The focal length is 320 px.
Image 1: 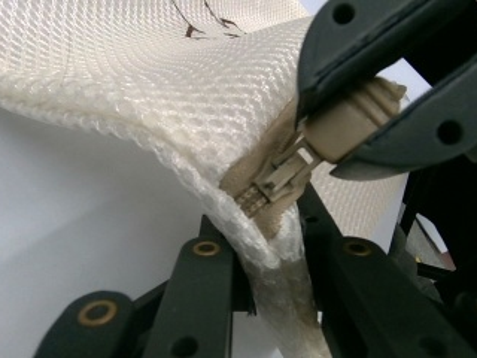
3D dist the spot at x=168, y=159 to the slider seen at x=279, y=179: 2.4 cm
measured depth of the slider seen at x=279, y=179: 7.0 cm
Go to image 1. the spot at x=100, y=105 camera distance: 7.1 cm
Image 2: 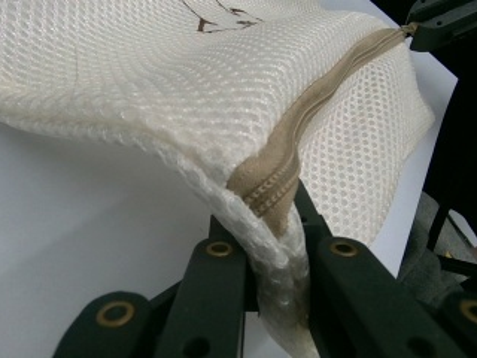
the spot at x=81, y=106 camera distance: 8.1 cm
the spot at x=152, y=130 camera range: 7.5 cm
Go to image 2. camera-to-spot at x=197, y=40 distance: 16.8 cm
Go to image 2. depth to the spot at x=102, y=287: 9.9 cm
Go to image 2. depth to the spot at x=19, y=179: 10.3 cm
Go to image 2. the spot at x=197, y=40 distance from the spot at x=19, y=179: 10.9 cm
